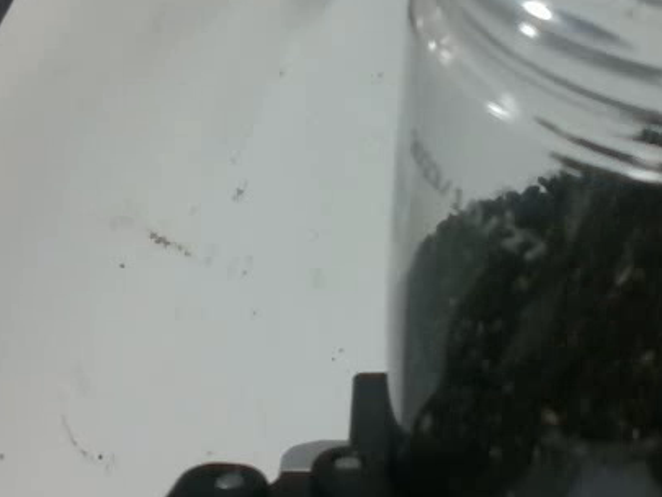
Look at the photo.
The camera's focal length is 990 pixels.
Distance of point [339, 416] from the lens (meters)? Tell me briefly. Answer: From the lens, point [339, 416] is about 0.410 m away.
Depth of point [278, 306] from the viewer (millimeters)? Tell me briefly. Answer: The z-distance from the camera to point [278, 306] is 450 mm.
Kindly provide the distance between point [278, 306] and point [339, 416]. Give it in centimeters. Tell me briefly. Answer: In the real scene, point [278, 306] and point [339, 416] are separated by 6.5 cm, point to point.
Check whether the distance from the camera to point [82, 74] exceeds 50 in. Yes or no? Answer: No.
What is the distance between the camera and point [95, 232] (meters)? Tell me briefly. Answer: The camera sees point [95, 232] at a depth of 0.564 m.
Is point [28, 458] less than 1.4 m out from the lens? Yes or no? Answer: Yes.
